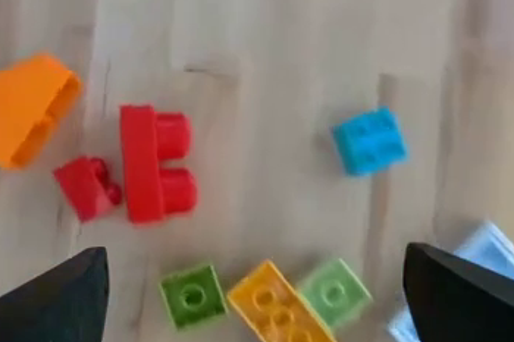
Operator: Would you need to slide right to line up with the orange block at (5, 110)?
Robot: No
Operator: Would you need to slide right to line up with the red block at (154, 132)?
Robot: No
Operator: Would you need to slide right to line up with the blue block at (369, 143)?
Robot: Yes
